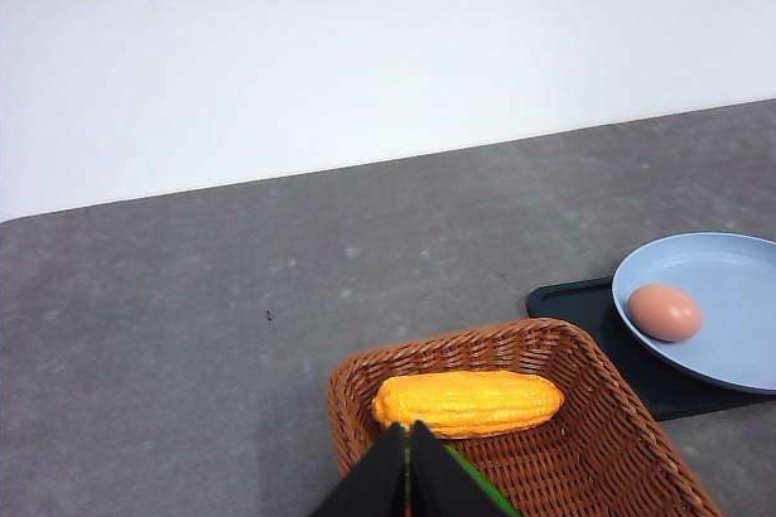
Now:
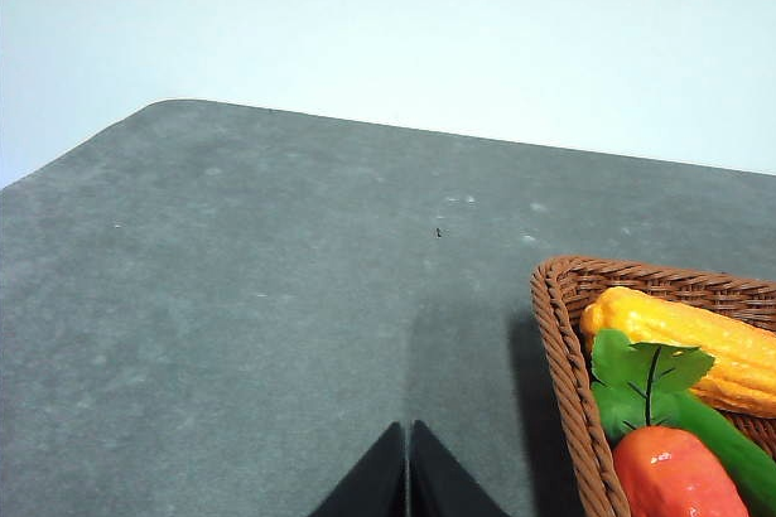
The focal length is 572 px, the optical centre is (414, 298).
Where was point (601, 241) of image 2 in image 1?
[406, 275]
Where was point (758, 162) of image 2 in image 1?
[536, 126]
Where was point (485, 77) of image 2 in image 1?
[277, 124]
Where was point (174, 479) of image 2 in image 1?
out of view
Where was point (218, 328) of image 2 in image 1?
[99, 499]
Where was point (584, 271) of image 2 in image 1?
[369, 365]
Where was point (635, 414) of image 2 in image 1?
hidden
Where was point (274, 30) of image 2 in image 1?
[60, 140]
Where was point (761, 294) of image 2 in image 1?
[500, 337]
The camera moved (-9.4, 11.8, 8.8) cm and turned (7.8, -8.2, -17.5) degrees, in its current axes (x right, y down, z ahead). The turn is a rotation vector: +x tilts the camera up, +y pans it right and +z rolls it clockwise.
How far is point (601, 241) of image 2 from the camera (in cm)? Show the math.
Same point in image 1: (406, 275)
Lens distortion: small
Without the rotation = (406, 275) rotated by (-7.8, 8.2, 17.5) degrees = (483, 363)
Shift in y = 363 - 241 = 122 px
Pixels from centre = 363 - 298 = 65 px
Depth = (focal length * move down - pixels from centre * move ahead) / shift = (572 * 11.8 - 65 * 8.8) / 122 = (6749.6 - 572) / 122 = 6177.6 / 122 = 50.6 cm
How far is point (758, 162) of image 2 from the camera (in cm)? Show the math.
Same point in image 1: (536, 126)
Lens distortion: small
Without the rotation = (536, 126) rotated by (-7.8, 8.2, 17.5) degrees = (655, 259)
Shift in x = 655 - 758 = -103 px
Pixels from centre = 655 - 414 = 241 px
Depth = (focal length * move right - pixels from centre * move ahead) / shift = (572 * (-9.4) - 241 * 8.8) / (-103) = (-5376.8 - 2120.8) / (-103) = -7497.6 / (-103) = 72.8 cm
